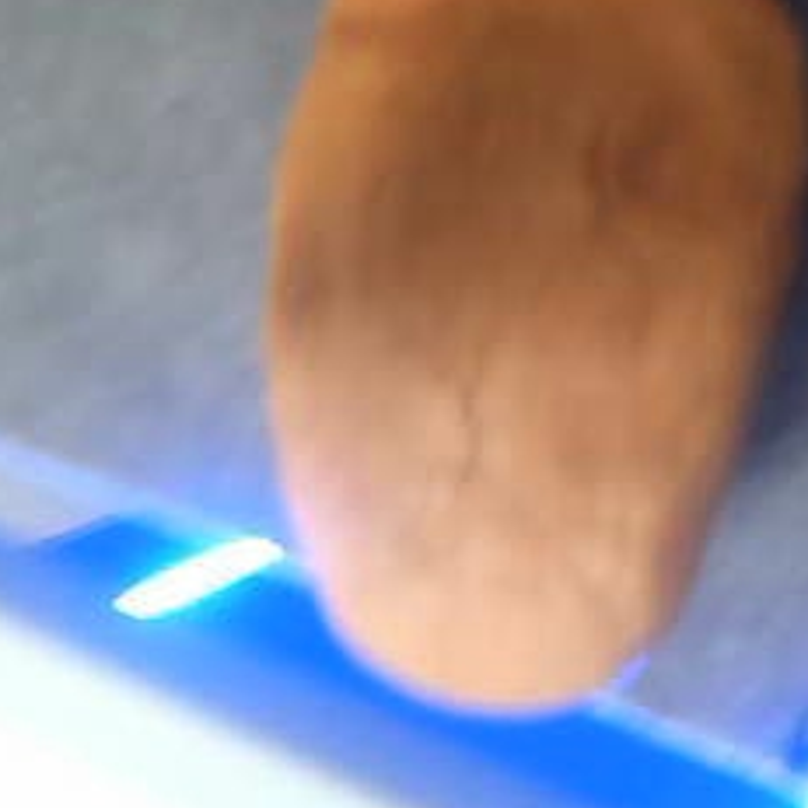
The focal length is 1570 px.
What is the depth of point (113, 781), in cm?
24.8
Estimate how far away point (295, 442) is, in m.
0.17
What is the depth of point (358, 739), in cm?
23.1
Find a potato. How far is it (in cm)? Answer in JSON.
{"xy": [540, 264], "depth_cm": 15.4}
